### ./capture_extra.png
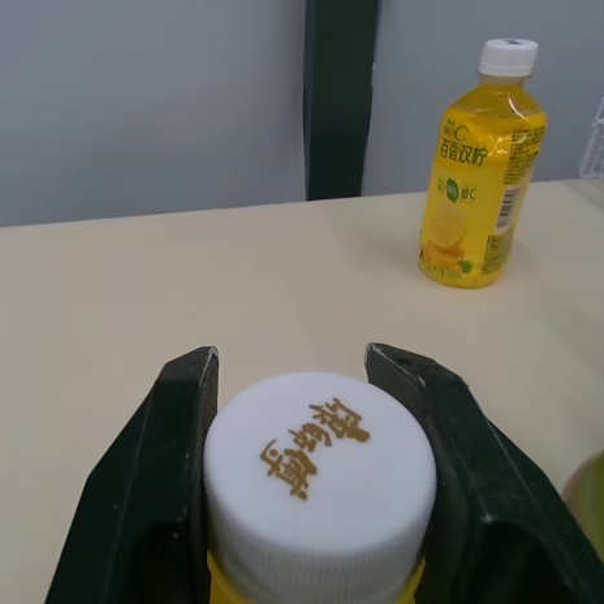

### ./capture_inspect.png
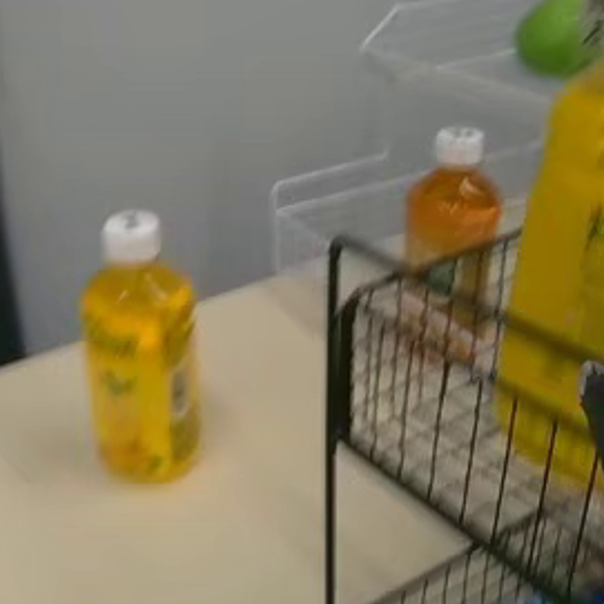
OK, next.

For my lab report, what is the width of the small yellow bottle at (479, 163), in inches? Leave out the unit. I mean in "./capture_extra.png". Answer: 2.4
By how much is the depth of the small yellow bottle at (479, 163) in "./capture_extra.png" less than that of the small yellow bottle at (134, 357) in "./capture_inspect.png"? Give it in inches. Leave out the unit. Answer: 6.1
